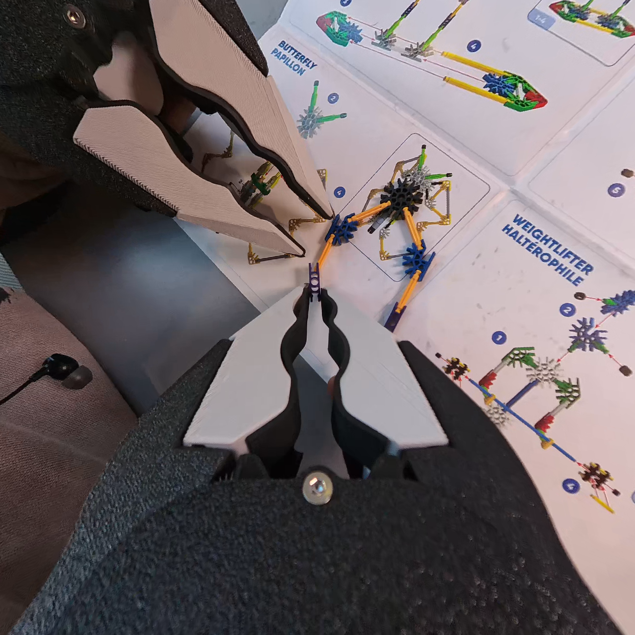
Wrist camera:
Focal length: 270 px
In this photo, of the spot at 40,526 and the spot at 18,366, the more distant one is the spot at 18,366.
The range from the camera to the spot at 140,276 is nineteen centimetres.
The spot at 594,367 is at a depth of thirteen centimetres.
